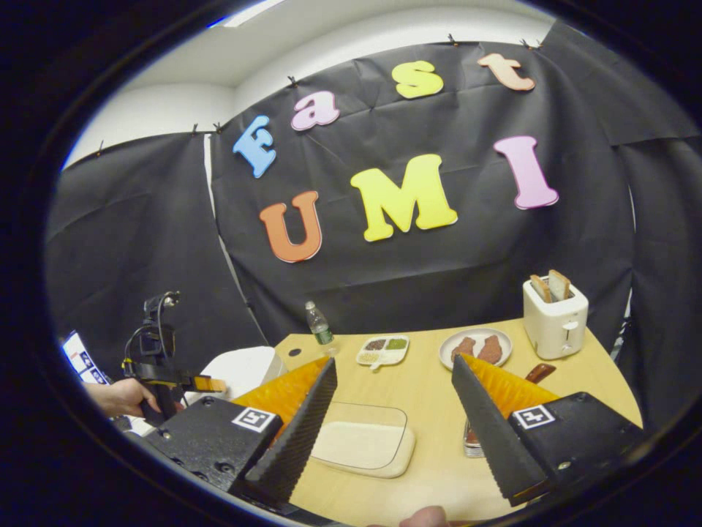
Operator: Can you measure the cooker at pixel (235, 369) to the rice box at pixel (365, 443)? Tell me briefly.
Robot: Roughly 38.4 cm in a straight line.
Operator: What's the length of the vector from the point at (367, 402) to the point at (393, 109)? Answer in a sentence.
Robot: It comes to 113.0 cm.
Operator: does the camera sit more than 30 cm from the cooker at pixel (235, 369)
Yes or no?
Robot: yes
